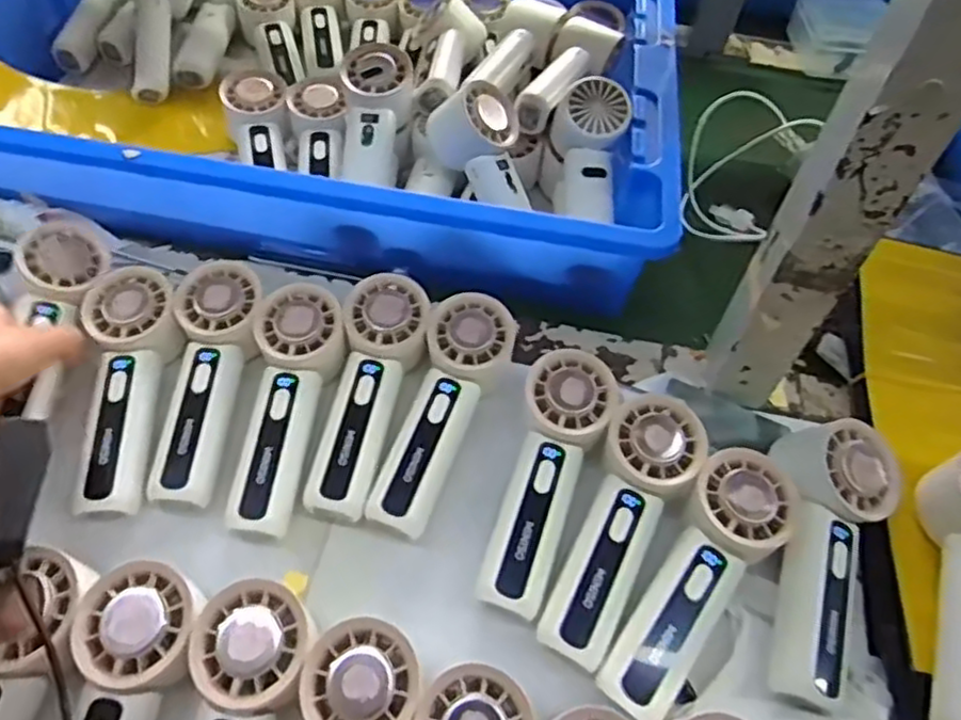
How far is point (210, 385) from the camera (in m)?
0.455
